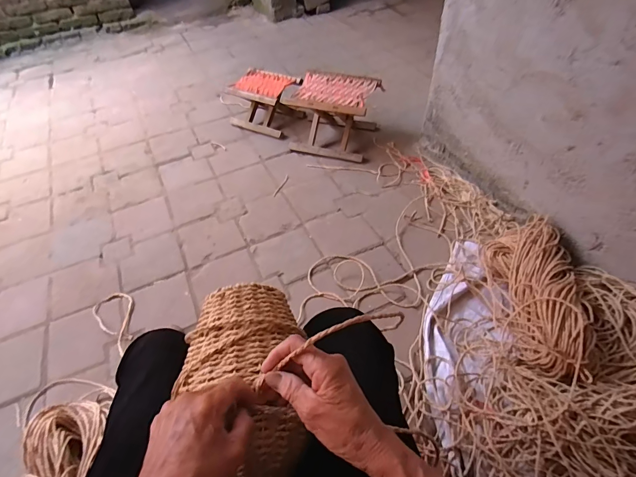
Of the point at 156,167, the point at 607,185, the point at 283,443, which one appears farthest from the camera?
the point at 156,167

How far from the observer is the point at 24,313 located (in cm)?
107.3

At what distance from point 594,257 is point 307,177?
981 mm

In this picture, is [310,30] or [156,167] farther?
[310,30]

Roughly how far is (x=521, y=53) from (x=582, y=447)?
38.45 inches

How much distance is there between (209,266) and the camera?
3.834 ft

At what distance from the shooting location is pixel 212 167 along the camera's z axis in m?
1.53

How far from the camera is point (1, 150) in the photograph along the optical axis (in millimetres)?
1688

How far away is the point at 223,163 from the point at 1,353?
969 millimetres

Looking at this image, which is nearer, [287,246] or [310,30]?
[287,246]

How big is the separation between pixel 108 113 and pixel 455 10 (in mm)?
1668

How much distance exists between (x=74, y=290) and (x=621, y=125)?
1.56 metres

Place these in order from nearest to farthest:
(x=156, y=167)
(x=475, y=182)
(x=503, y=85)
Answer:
(x=503, y=85)
(x=475, y=182)
(x=156, y=167)

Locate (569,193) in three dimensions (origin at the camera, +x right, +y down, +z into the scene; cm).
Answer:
(72.4, -13.0, 103.6)

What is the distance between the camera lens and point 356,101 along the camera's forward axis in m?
1.40

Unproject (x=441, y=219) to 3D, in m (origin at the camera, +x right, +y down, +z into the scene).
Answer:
(0.438, -0.067, 1.274)

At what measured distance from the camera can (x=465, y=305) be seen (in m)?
1.06

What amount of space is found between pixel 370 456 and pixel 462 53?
1.26 meters

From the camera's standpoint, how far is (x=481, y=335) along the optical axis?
0.99 meters

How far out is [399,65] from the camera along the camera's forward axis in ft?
6.86

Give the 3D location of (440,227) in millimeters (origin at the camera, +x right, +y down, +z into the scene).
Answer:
(428, -37, 1255)

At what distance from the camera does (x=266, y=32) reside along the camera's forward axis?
249.1 cm

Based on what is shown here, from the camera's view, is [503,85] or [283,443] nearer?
[283,443]
